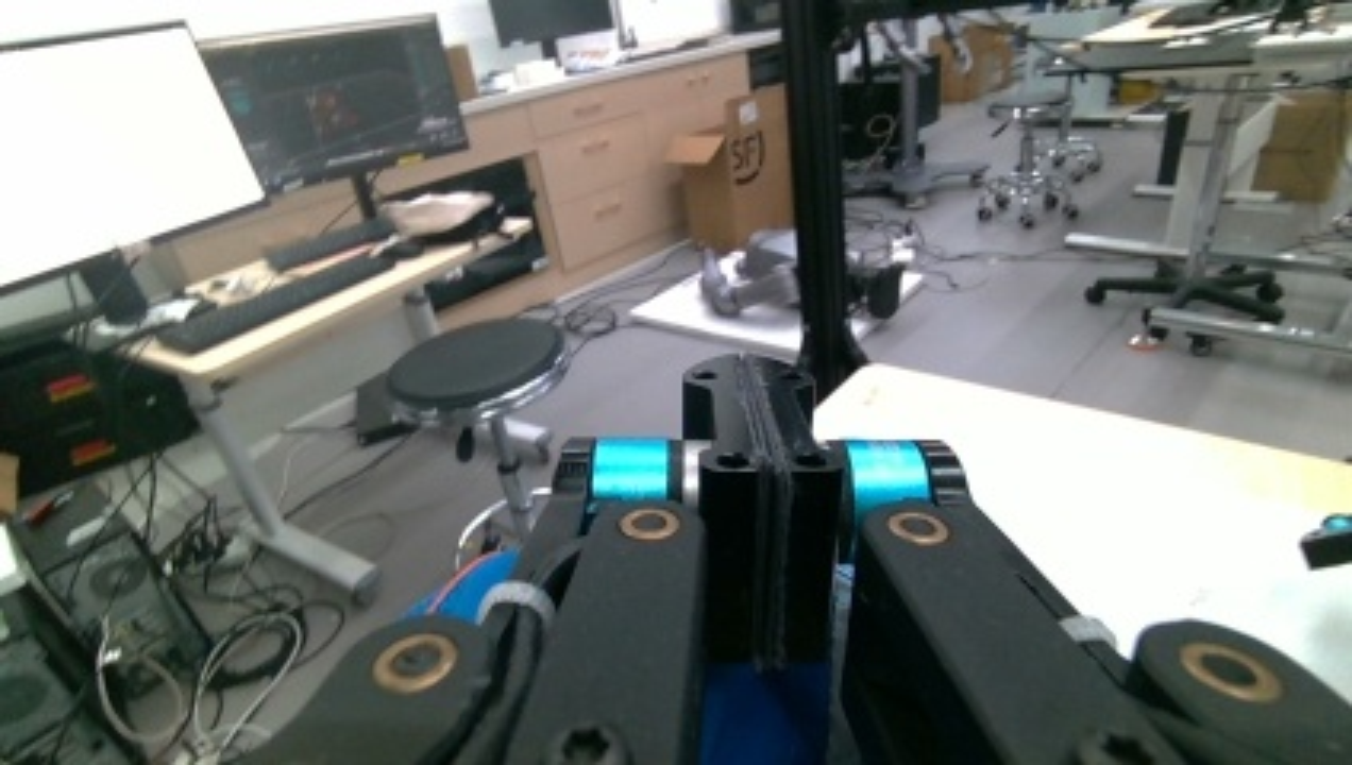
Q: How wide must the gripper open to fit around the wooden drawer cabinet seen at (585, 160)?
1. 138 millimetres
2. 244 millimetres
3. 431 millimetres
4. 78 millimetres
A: 2
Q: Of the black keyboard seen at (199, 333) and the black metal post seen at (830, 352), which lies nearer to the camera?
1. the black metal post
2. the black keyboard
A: 2
